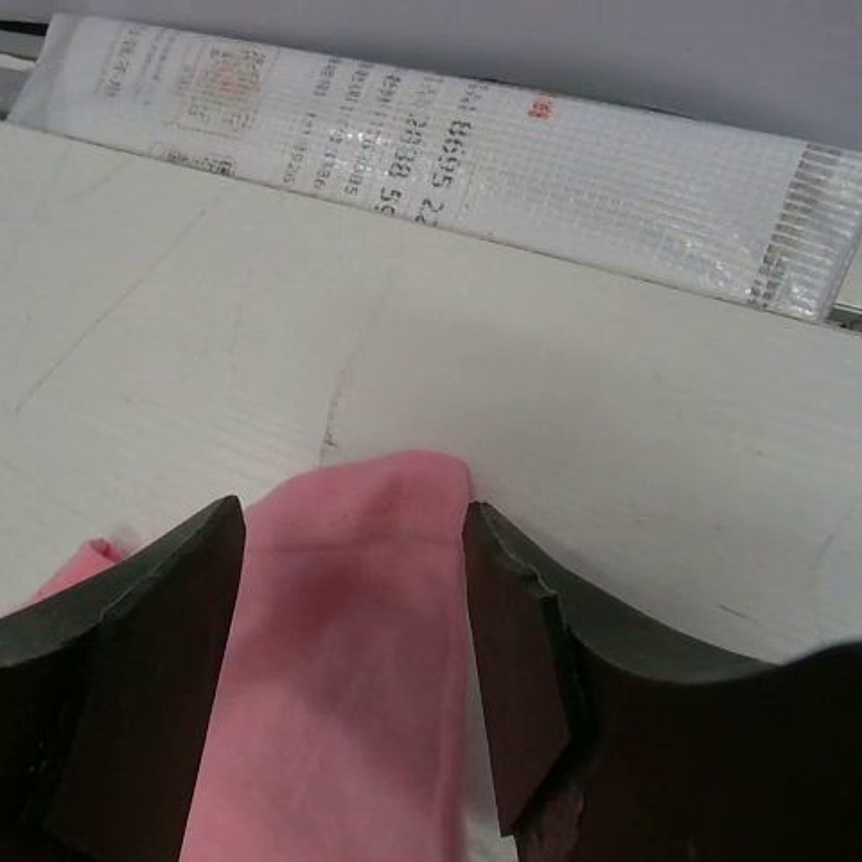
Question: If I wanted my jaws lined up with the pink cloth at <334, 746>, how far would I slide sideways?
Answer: 0.005 metres left

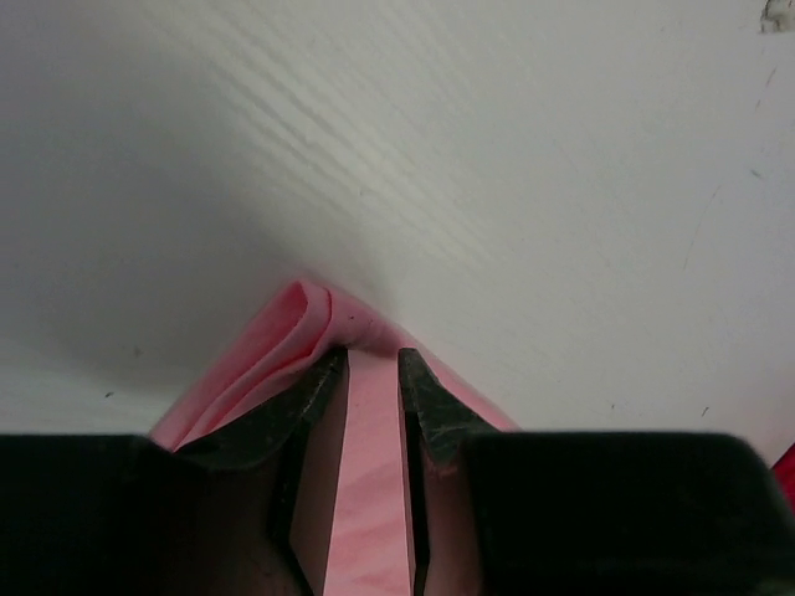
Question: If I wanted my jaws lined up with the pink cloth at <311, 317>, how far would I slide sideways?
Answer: 0.016 metres left

